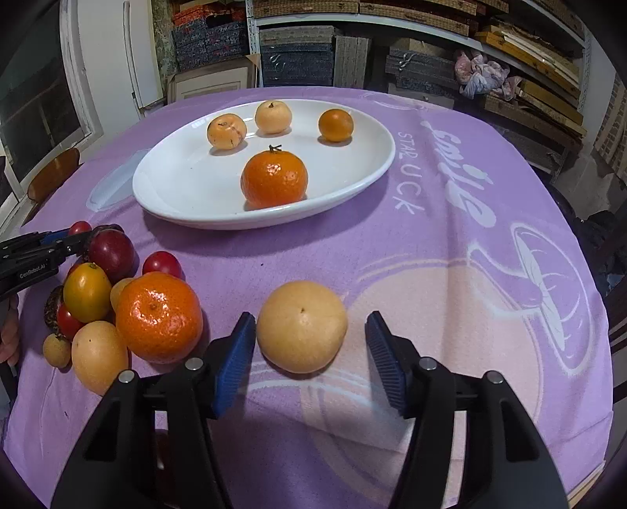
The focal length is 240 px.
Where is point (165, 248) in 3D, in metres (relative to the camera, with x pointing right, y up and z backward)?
(-0.113, 0.008, -0.164)

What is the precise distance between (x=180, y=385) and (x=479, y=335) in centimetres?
15.5

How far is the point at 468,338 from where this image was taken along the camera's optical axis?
0.376ft

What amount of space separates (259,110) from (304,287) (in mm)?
239

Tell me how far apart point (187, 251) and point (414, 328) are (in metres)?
0.160

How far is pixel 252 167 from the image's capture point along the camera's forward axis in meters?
0.150

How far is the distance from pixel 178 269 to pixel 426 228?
0.592ft

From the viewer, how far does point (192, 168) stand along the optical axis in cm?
22.6

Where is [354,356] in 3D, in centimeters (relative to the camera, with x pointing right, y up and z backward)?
(2.3, -5.1, -11.6)

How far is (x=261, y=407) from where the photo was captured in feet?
0.326

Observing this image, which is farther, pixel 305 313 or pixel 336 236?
pixel 336 236

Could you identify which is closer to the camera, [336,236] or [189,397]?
[189,397]

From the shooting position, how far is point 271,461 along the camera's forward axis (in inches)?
3.22

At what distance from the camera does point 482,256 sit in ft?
0.495

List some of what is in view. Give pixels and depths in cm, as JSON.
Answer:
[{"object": "white oval plate", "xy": [184, 184], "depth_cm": 20.6}, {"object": "pale yellow round fruit", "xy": [302, 325], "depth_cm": 9.8}, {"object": "mandarin", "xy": [273, 178], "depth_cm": 14.7}]

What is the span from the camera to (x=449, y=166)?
23.6 centimetres

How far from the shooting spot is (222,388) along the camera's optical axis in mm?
67

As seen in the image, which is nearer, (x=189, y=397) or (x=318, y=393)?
(x=189, y=397)
